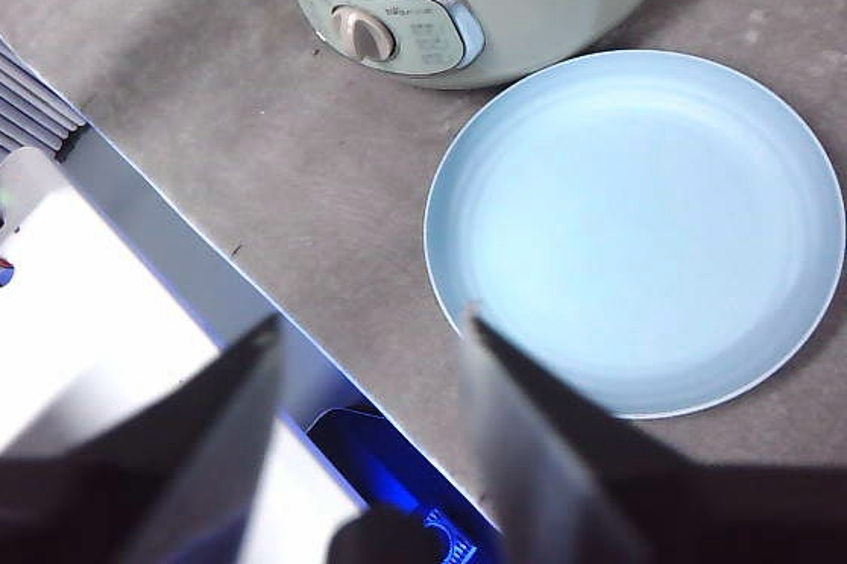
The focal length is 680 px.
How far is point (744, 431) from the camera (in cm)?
30.9
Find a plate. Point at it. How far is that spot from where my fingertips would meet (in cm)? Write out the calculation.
Where the fingertips would meet: pixel (372, 330), depth ≈ 13.4 cm
Plate: pixel (635, 223), depth ≈ 36.4 cm
Forward = object depth − fingertip depth = 36.4 − 13.4 = 23.0 cm
Right of the fingertips ≈ 13.9 cm
Down from the fingertips ≈ -1.2 cm
Total distance = √(forward² + right² + down²) = √(23.0² + 13.9² + (-1.2)²) = 26.9 cm
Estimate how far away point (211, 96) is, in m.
0.529
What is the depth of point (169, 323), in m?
0.452
